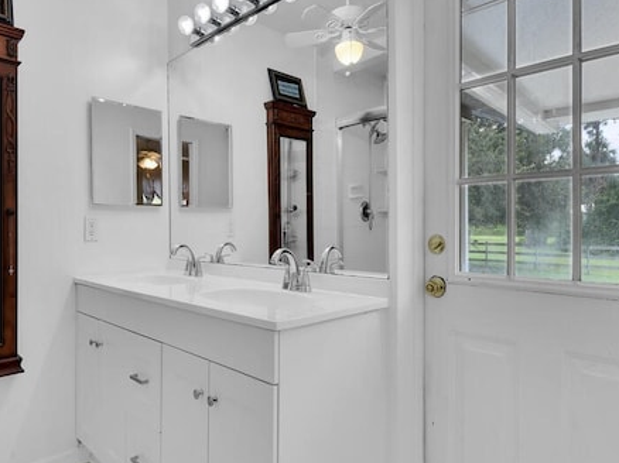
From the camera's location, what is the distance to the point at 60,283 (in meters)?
2.05

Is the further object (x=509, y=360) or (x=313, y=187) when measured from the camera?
(x=313, y=187)

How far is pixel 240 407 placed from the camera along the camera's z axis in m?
1.23

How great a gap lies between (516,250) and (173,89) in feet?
6.07

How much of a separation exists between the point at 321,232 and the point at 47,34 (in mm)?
1512

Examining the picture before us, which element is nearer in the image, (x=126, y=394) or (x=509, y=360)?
(x=509, y=360)

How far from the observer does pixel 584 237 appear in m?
1.28

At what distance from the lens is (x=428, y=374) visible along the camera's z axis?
5.12ft

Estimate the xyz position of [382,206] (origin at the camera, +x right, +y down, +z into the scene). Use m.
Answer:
(0.24, -0.08, 1.54)

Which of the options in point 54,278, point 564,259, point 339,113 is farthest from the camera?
point 54,278

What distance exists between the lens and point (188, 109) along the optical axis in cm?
233

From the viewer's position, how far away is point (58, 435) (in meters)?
2.05

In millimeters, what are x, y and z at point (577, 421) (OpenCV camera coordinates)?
(718, 511, 1279)

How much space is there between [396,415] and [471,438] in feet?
0.80

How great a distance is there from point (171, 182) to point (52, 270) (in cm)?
71

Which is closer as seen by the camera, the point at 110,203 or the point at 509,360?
the point at 509,360

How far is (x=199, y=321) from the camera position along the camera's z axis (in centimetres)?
137

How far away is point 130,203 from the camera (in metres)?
2.25

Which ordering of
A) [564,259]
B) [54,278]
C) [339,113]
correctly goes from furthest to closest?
[54,278]
[339,113]
[564,259]

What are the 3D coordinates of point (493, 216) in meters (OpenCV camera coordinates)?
(0.57, -0.05, 1.45)

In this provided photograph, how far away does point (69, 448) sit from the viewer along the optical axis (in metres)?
2.07

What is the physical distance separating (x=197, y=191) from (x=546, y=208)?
1.58m

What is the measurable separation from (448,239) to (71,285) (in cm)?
167
